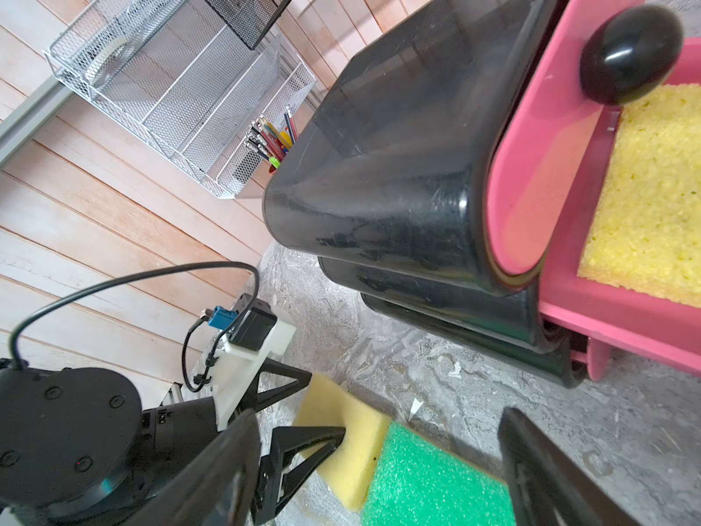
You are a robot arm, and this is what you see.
jaw tips to the black knob forward along the gripper's axis	7 centimeters
claw alignment to the black knob	right by 9 centimeters, up by 10 centimeters
